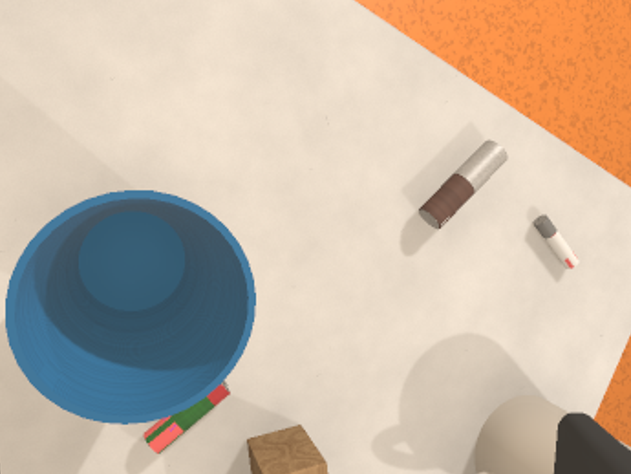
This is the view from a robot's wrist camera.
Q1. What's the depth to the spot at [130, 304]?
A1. 31cm

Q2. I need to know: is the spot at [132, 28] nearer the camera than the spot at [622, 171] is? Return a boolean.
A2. true

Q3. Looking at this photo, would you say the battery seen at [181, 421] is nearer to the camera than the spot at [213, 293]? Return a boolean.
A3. false

